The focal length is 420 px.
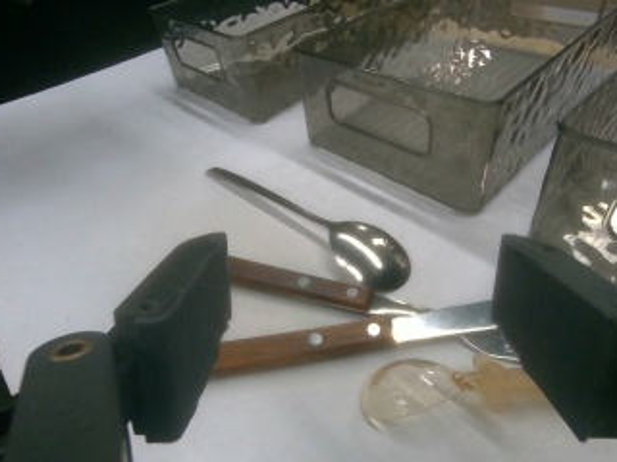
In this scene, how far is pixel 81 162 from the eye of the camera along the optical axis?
36.0 cm

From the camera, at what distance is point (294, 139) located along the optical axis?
1.145 ft

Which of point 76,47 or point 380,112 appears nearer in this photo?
point 380,112

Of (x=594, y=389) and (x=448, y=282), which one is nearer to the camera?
(x=594, y=389)

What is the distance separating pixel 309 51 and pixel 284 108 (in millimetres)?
89

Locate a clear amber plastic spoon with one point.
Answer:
[411, 393]

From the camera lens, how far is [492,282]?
8.65 inches

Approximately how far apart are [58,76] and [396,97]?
83.2cm

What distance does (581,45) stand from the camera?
25.3cm

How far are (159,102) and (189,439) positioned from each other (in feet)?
1.135

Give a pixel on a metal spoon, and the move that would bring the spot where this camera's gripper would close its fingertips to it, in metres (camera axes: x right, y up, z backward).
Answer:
(363,253), offset (0.018, -0.006, -0.120)

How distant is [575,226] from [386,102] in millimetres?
124

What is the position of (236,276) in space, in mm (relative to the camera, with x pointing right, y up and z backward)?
(-39, -25, -233)

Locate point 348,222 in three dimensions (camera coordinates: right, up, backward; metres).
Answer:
(0.023, 0.005, -0.246)

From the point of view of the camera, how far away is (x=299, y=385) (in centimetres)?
19.1

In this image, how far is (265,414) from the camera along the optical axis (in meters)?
0.184

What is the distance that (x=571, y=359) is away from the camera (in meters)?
0.074

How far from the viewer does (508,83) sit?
1.227 feet

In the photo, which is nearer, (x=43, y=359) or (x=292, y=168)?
(x=43, y=359)
